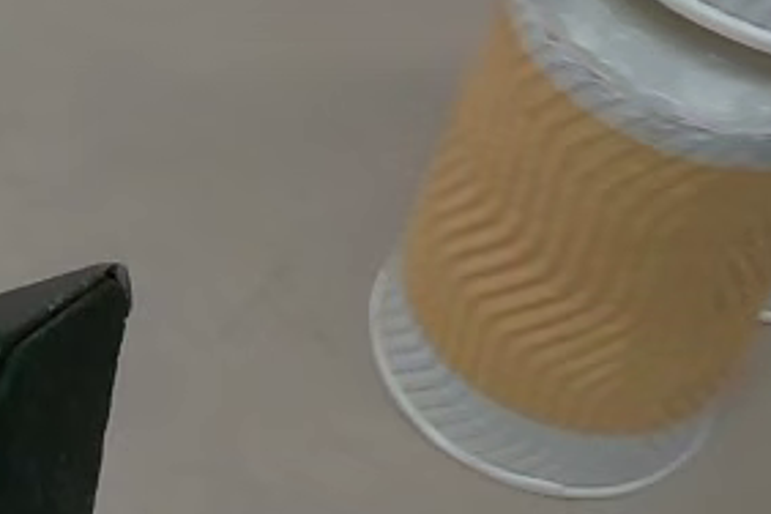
[request] Work out how far the paper cup seen at column 613, row 203 is from the camera's viewpoint. (Unit: centimetres) Answer in a sentence.
[reply] As far as I can tell, the paper cup seen at column 613, row 203 is 15.4 centimetres from the camera.
[request] Teleop here, how wide is the paper cup seen at column 613, row 203 so I can set the jaws? (Unit: centimetres) Answer in a sentence.
[reply] The span of the paper cup seen at column 613, row 203 from edge to edge is 5.8 centimetres.
